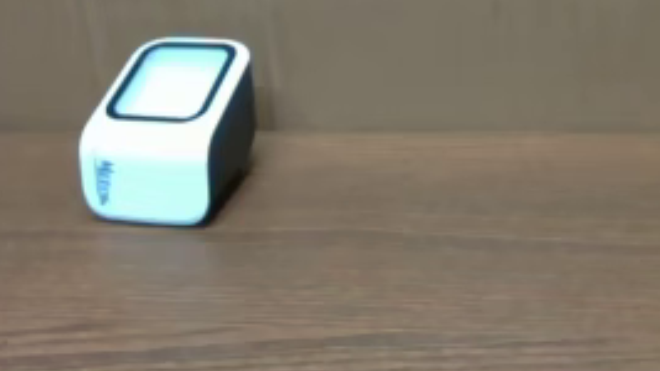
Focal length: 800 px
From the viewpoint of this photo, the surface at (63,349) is 42.4 centimeters away.
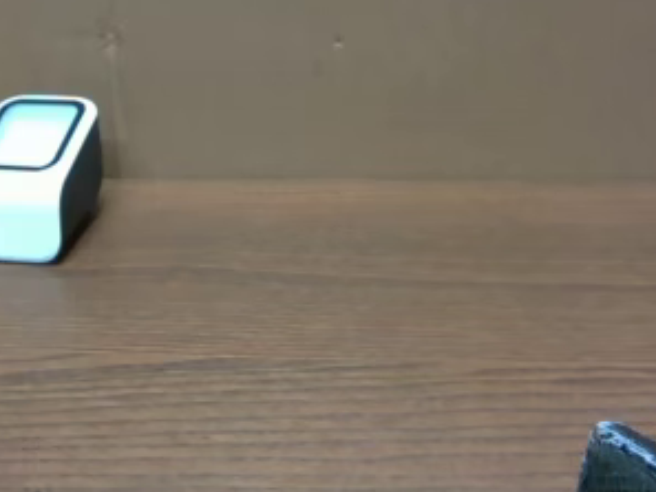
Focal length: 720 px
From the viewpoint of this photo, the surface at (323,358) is 41.7 centimeters away.
